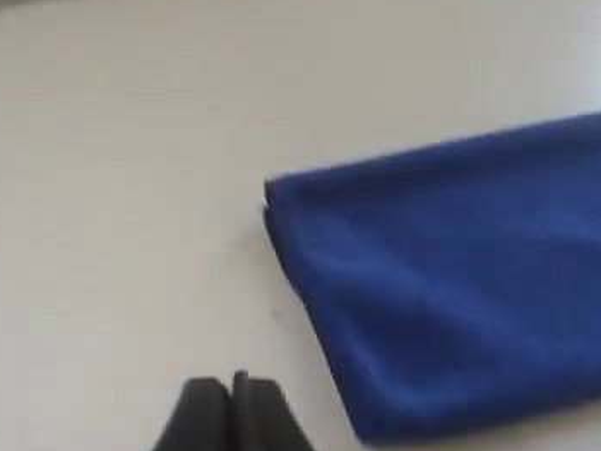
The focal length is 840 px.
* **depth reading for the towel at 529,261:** 17 inches
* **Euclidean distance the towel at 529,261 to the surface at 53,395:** 10 inches
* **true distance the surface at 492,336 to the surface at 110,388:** 7 inches
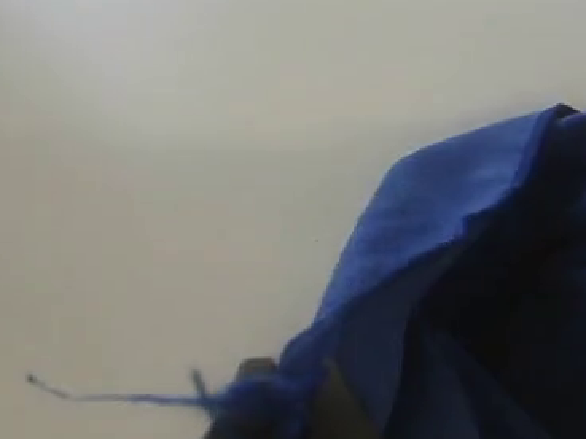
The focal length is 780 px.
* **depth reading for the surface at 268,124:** 18 inches
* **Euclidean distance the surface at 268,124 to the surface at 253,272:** 3 inches
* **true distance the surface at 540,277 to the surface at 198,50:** 10 inches
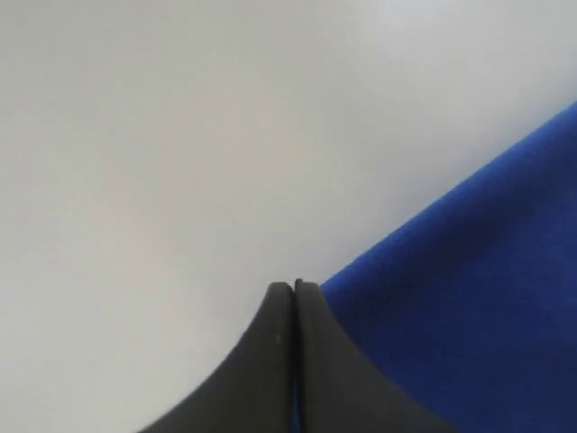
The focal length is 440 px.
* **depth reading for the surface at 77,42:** 9 inches
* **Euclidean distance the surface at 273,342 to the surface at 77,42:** 8 inches
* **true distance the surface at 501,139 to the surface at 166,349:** 7 inches
